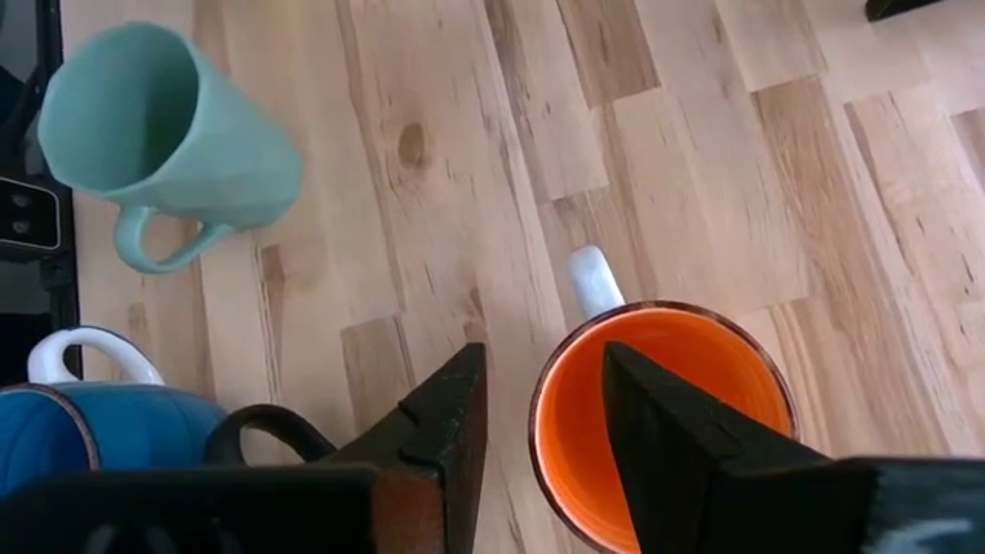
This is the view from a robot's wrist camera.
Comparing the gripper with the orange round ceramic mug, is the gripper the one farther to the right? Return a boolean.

false

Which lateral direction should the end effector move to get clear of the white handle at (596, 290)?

left

